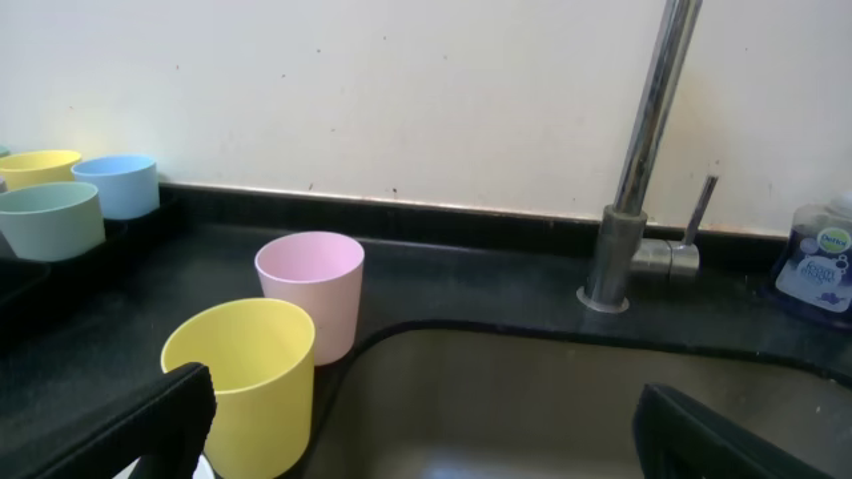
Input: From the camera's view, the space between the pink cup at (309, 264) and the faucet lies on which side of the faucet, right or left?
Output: left
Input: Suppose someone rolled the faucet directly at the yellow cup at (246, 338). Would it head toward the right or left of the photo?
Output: left
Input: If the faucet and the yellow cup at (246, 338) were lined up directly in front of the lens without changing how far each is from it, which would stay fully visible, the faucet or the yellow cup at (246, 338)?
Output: the yellow cup
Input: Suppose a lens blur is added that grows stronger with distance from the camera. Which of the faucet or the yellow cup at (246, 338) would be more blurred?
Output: the faucet
